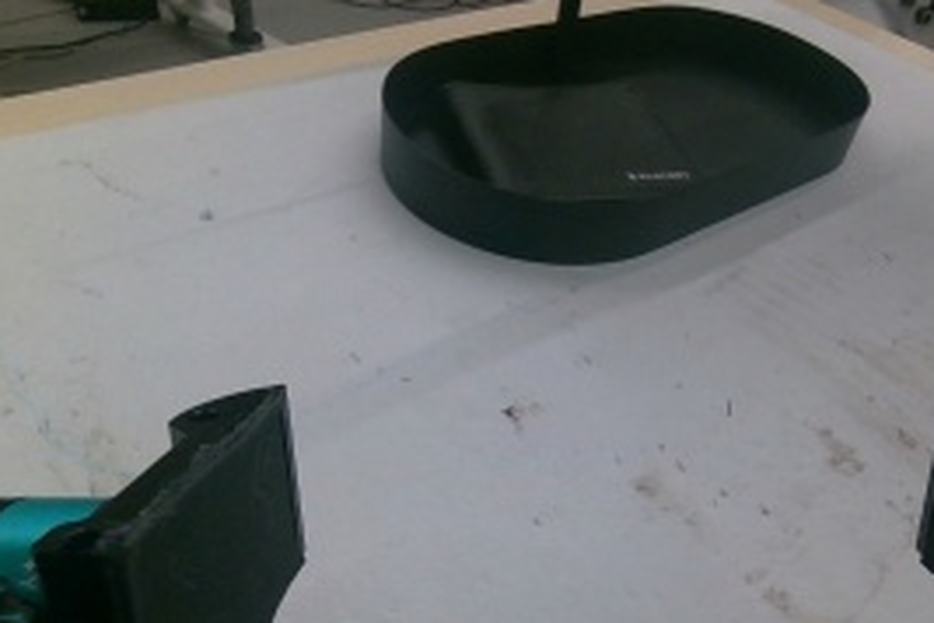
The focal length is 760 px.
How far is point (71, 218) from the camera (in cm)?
29.1
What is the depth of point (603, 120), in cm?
37.8
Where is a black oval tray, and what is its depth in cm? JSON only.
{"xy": [571, 225], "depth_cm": 30.6}
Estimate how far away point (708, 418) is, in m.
0.269
